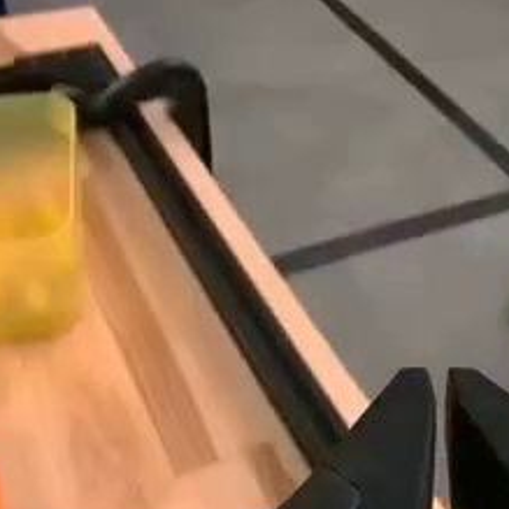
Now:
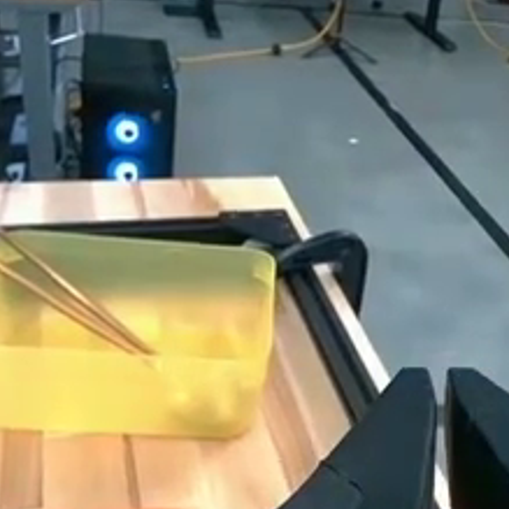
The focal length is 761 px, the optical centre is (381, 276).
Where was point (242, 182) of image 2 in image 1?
[49, 18]
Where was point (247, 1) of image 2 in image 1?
out of view
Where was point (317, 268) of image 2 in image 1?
[143, 108]
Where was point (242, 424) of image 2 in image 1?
[69, 312]
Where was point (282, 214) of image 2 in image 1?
[95, 50]
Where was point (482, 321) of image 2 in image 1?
[378, 144]
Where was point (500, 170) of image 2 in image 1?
out of view
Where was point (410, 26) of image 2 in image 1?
out of view
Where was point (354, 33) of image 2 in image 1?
out of view
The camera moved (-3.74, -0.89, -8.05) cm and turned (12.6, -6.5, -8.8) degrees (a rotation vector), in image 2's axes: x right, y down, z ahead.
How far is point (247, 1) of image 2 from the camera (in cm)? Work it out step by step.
Same point in image 1: out of view, so can't triangulate
Estimated depth ≈ 466.7 cm
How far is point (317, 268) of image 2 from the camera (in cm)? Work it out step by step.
Same point in image 1: (143, 108)
Lens distortion: small
With the camera's turn undone = (143, 108) rotated by (-12.6, 6.5, 8.8) degrees = (254, 254)
Parallax in x = 254 - 317 = -63 px
Pixels from centre = 254 - 381 = -127 px
Depth = (focal length × move right - pixels from centre × move ahead) / parallax = (761 × (-3.74) - (-127) × (-8.05)) / (-63) = (-2846.14 - 1022.35) / (-63) = -3868.49 / (-63) = 61.4 cm
